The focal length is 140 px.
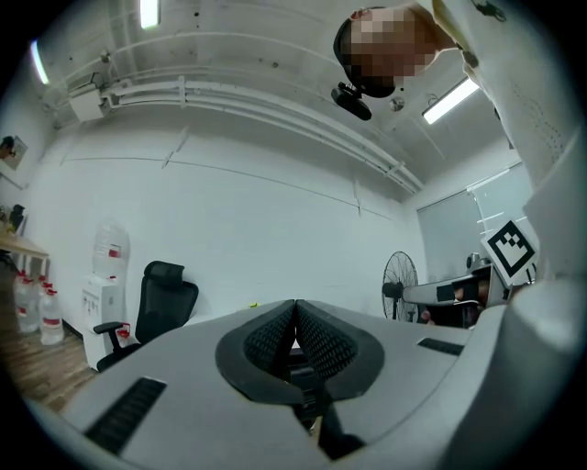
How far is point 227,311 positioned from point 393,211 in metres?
3.120

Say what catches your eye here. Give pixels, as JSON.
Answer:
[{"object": "water dispenser", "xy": [105, 275]}]

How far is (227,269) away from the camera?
113.4cm

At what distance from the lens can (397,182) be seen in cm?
217.3

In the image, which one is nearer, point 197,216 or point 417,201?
point 197,216

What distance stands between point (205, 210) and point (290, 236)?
88.5 centimetres

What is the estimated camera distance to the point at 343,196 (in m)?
1.956

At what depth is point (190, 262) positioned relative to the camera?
3.383 ft

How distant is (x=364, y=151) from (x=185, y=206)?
2343 mm

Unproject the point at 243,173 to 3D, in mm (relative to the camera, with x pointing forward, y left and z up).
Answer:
(1472, 589, 681)

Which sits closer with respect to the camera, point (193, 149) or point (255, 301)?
point (255, 301)

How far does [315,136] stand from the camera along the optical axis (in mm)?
1577

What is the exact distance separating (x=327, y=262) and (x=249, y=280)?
0.859 metres

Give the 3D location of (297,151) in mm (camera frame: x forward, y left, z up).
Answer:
(1920, -41, 1226)

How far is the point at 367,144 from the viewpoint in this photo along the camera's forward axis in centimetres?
158.4

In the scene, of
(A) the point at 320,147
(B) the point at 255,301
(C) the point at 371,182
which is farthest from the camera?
(C) the point at 371,182

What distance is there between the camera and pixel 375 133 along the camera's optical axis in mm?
1990

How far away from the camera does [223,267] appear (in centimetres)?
112.6
